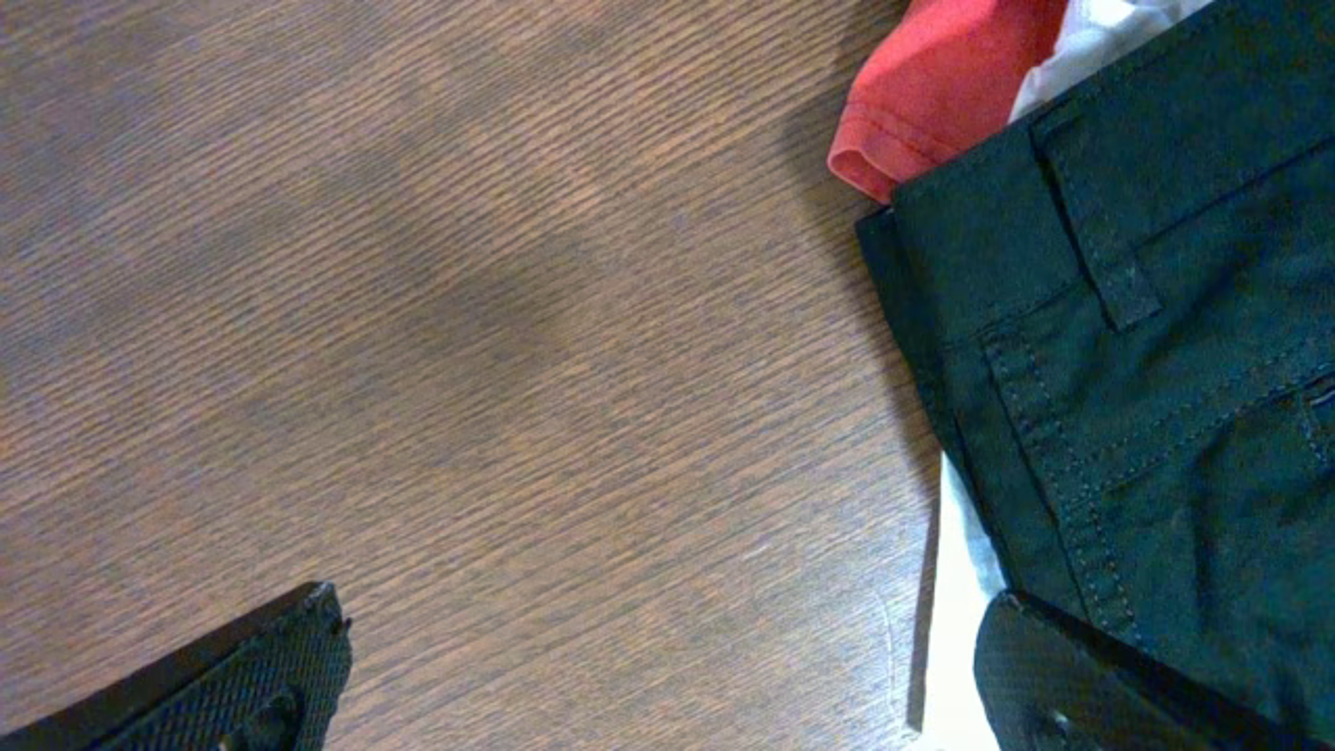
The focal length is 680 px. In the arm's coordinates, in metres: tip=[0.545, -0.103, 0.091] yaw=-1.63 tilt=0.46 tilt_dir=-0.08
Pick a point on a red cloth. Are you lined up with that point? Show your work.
Red cloth: pixel (948, 65)
Where the gripper would land: (658, 508)
Offset right in the image ≈ 0.076 m
Offset up in the image ≈ 0.120 m
Image right, in the arm's axes = (cos(yaw), sin(yaw)) = (cos(-1.63), sin(-1.63)) = (-0.059, -0.998)
Image up, in the arm's axes = (-sin(yaw), cos(yaw)) = (0.998, -0.059)
Move = offset right × image right + offset up × image up = 0.076 × (-0.059, -0.998) + 0.120 × (0.998, -0.059) = (0.115, -0.083) m
New position = tip + move = (0.545, -0.103) + (0.115, -0.083) = (0.660, -0.186) m
Length of the move = √(0.115² + (-0.083)²) = 0.142 m
Lined up (within 0.02 m)? 0.142 ≥ 0.02, so no
